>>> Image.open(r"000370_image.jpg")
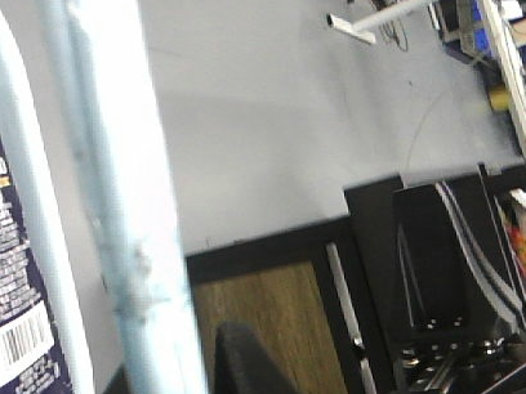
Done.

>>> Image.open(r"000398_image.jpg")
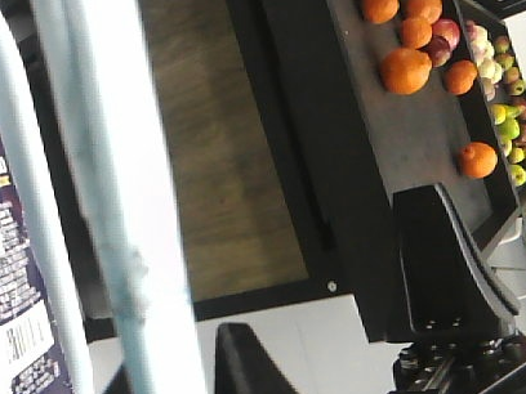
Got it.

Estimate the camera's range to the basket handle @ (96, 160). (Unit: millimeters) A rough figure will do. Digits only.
63

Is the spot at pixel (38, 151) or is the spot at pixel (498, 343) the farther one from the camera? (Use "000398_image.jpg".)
spot at pixel (498, 343)

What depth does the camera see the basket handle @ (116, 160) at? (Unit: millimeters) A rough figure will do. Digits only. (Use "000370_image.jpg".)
69

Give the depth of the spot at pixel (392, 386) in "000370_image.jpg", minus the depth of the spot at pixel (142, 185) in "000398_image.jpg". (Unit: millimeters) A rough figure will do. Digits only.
263

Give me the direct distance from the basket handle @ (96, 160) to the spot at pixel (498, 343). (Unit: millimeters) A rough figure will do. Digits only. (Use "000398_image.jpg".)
279

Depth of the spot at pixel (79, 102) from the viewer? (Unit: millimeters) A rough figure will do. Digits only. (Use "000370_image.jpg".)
68

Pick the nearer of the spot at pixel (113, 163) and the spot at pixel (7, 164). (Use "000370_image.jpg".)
spot at pixel (113, 163)

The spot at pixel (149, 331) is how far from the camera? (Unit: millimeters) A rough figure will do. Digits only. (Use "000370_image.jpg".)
73

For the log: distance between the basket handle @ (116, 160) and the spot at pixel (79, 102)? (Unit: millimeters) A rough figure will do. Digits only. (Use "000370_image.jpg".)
7

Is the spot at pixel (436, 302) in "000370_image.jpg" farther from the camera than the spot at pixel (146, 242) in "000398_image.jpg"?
yes

